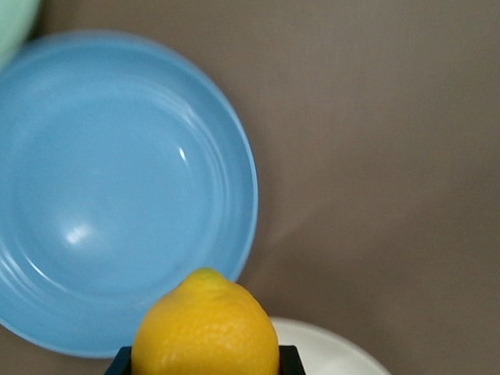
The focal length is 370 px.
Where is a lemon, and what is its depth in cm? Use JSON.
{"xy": [205, 350], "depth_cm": 12.1}
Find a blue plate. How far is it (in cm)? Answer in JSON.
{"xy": [96, 172], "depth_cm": 24.3}
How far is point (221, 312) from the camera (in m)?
0.13
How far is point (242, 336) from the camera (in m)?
0.12
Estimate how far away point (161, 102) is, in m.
0.24
